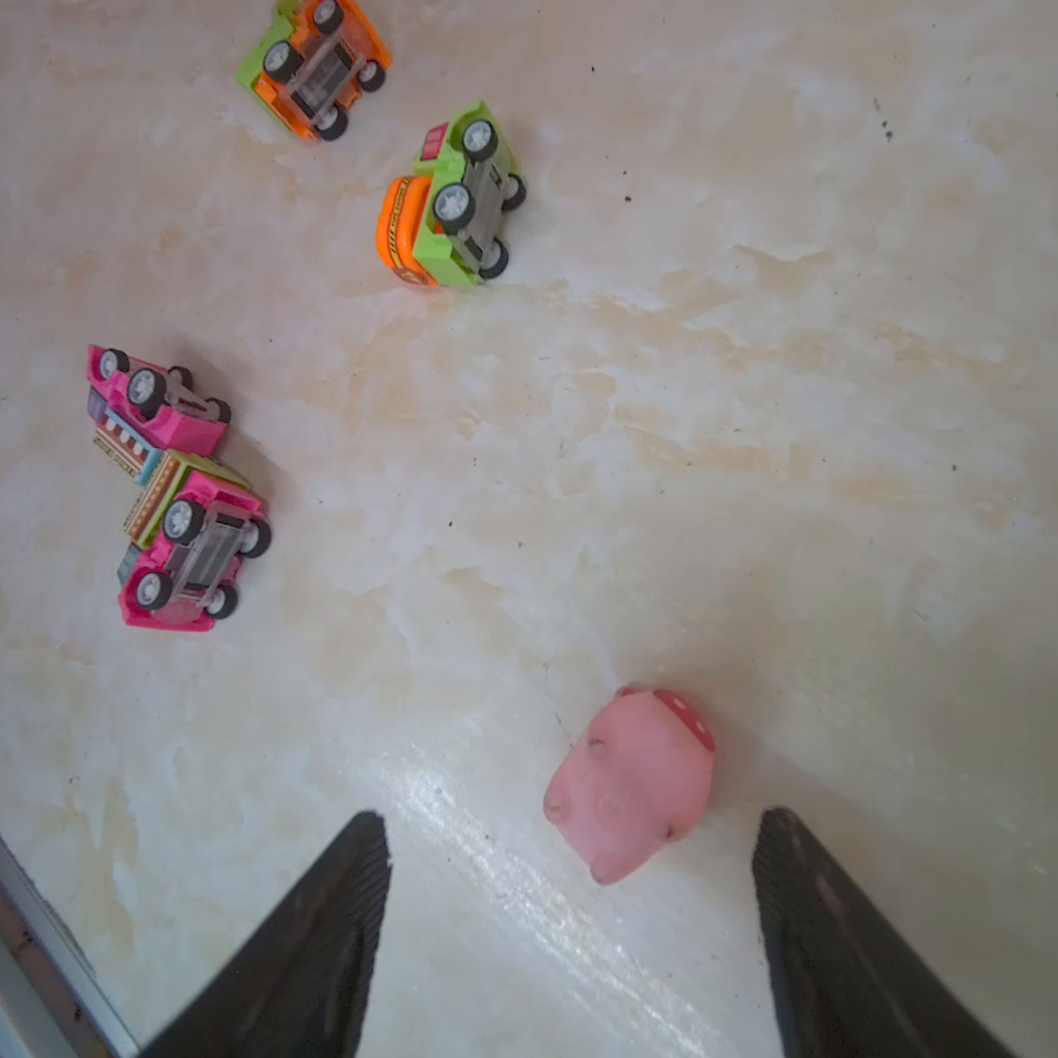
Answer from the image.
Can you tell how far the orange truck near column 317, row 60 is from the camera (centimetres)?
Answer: 21.5 cm
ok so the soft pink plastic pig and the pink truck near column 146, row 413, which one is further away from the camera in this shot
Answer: the pink truck
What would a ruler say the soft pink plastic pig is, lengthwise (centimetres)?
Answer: 4.2 cm
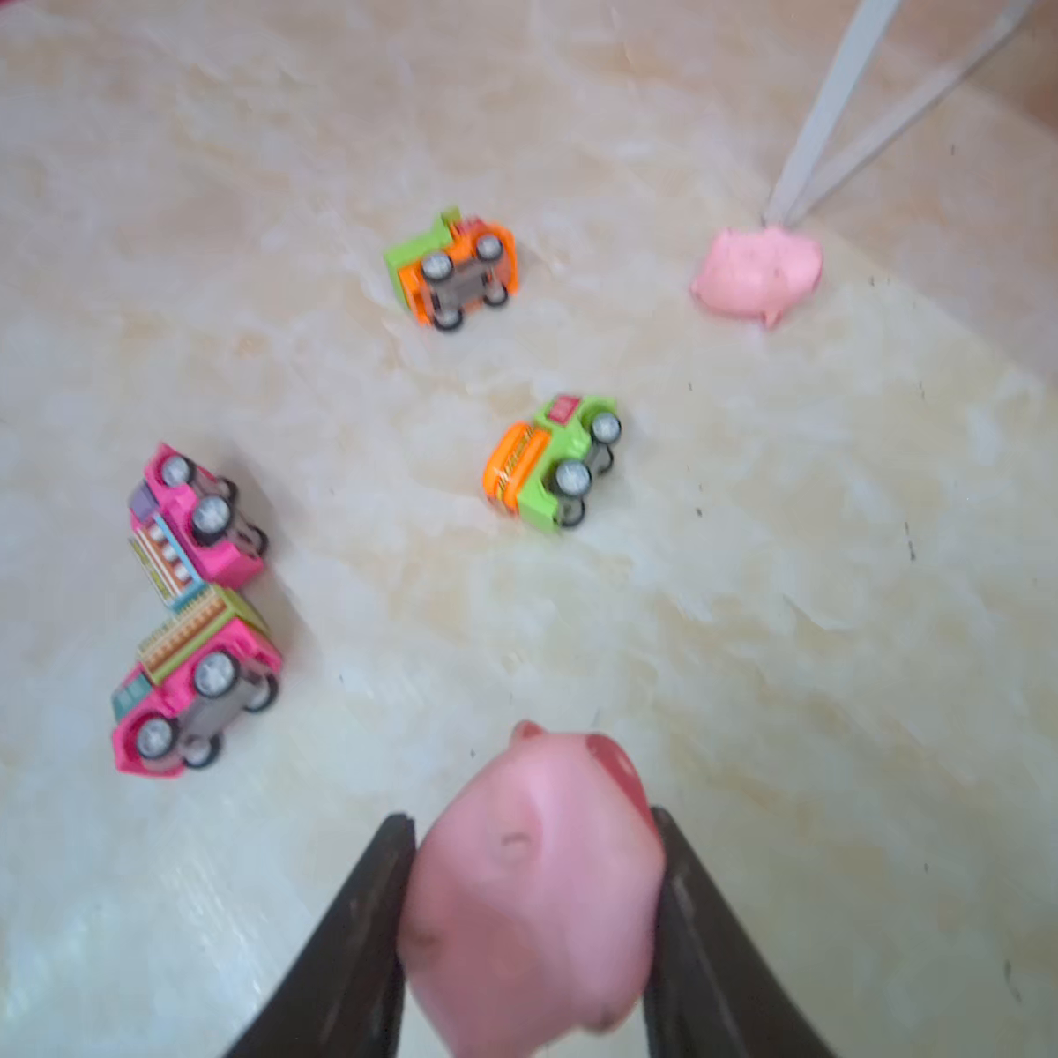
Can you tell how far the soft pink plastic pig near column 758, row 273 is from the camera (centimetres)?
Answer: 23.4 cm
